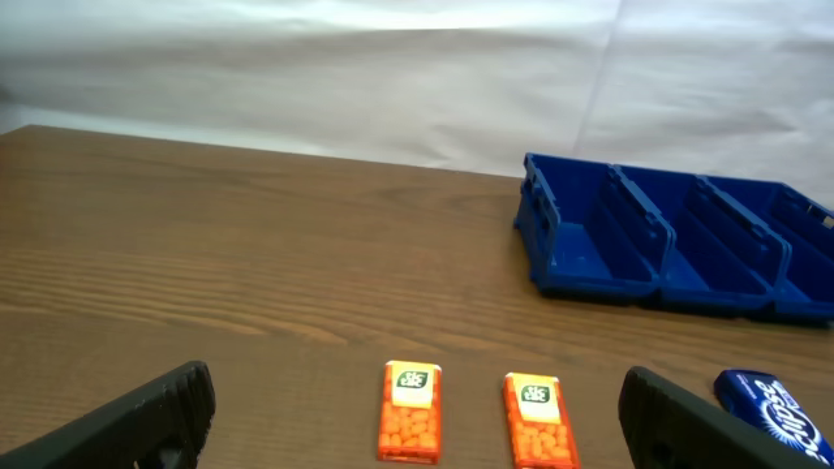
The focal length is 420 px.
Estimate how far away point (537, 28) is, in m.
0.507
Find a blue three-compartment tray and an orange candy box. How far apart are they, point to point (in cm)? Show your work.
Blue three-compartment tray: at (708, 245), depth ≈ 43.3 cm
Orange candy box: at (409, 422), depth ≈ 26.1 cm
Gap across the image ≈ 32.7 cm
Depth gap = 43.3 - 26.1 = 17.2 cm
Total distance = sqrt(gap across the image^2 + depth gap^2) = sqrt(32.7^2 + 17.2^2) = 36.9 cm
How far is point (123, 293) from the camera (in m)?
0.342
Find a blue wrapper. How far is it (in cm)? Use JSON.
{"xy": [751, 392], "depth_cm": 28.7}
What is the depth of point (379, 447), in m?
0.250
